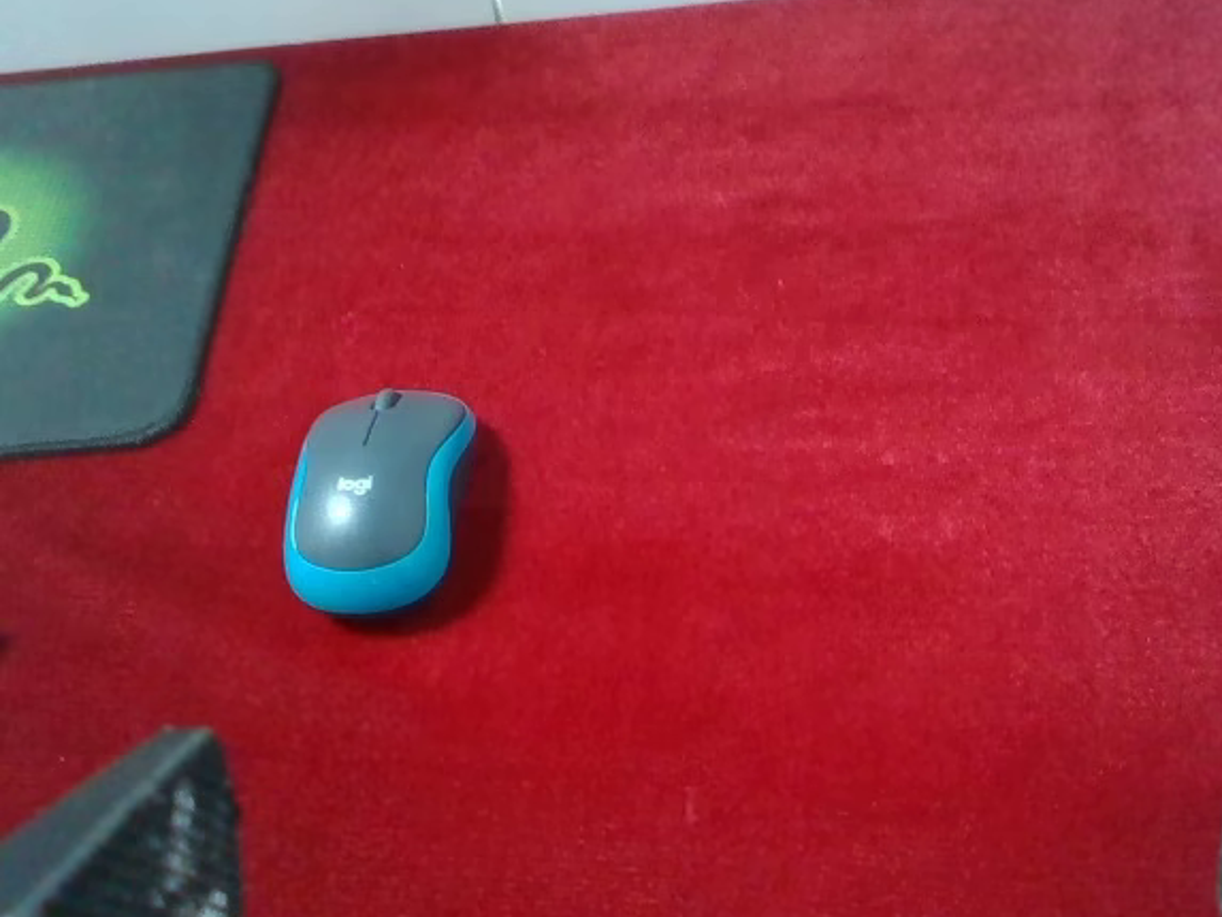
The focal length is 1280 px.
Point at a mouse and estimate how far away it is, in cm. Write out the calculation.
Location: (380, 459)
Edge pixels: (293, 485), (450, 516)
Span in pixels = sqrt((450 - 293)^2 + (516 - 485)^2) = 160 px
Actual span ≈ 5.4 cm
Distance from the camera = focal length * actual span / span in pixels = 1280 * 5.4 / 160 = 43.2 cm
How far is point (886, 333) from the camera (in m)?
0.49
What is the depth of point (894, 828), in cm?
36.7
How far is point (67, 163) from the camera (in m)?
0.60
